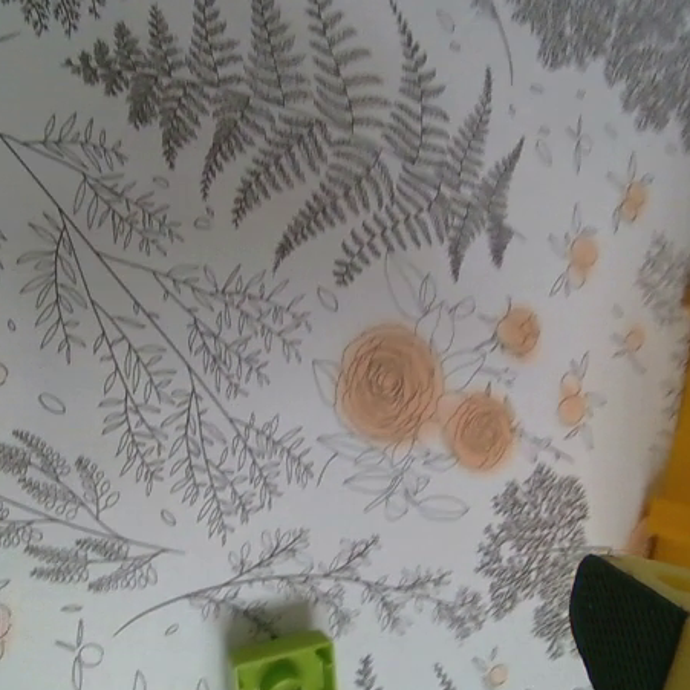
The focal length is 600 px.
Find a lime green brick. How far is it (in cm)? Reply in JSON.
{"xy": [286, 673], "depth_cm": 17.7}
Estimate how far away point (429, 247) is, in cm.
20.7
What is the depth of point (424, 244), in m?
0.206
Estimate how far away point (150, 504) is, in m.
0.176
